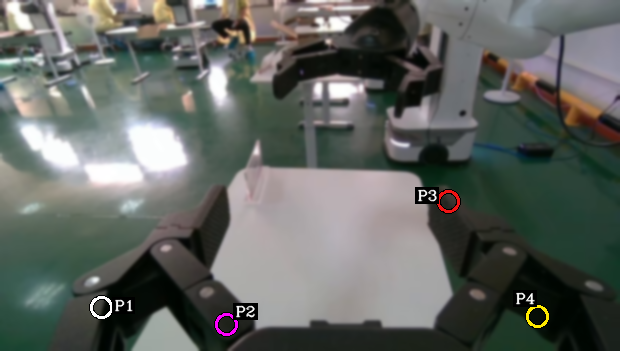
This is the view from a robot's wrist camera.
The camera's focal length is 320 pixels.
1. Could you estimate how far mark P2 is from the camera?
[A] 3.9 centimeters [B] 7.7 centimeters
B
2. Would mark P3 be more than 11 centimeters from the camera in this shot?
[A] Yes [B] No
A
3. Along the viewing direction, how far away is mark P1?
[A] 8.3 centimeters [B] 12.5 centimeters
A
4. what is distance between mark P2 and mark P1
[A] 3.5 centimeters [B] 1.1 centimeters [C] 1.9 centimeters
A
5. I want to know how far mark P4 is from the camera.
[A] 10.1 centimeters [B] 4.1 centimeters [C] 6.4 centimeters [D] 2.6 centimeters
A
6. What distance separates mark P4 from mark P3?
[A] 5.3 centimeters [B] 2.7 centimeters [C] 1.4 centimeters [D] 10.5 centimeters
A
